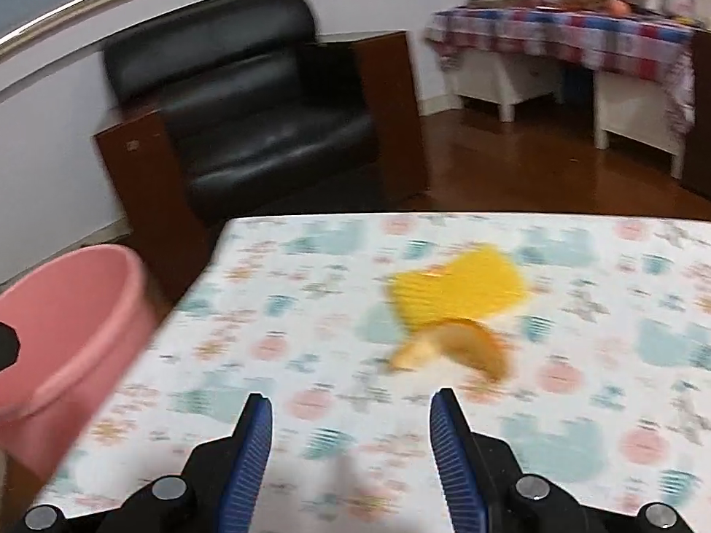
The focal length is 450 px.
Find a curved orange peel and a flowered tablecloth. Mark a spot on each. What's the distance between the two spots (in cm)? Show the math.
Curved orange peel: at (464, 351), depth ≈ 24.8 cm
Flowered tablecloth: at (675, 404), depth ≈ 18.5 cm
Gap in the image plane ≈ 10.9 cm
Depth gap = 24.8 - 18.5 = 6.3 cm
Distance = √(gap in the image plane² + depth gap²) = √(10.9² + 6.3²) = 12.6 cm
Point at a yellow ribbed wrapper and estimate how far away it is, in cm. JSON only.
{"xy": [458, 285], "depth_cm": 28.1}
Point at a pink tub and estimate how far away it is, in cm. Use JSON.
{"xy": [63, 346], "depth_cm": 42.4}
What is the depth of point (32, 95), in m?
1.301
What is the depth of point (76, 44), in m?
1.267
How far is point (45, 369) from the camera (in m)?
0.409
